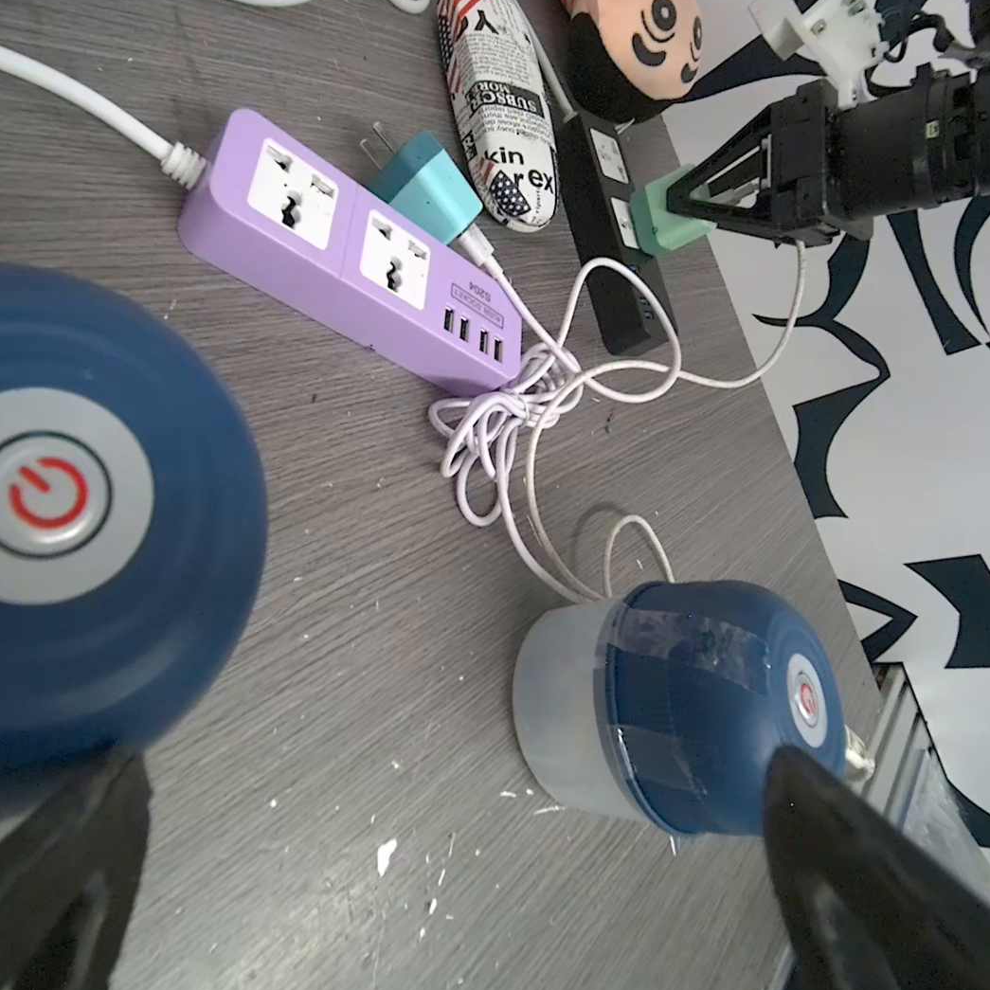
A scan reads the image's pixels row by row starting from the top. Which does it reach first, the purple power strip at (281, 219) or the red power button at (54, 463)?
the purple power strip

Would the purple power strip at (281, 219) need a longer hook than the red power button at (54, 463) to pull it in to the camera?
yes

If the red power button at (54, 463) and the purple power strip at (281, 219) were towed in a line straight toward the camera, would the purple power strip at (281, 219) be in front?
no

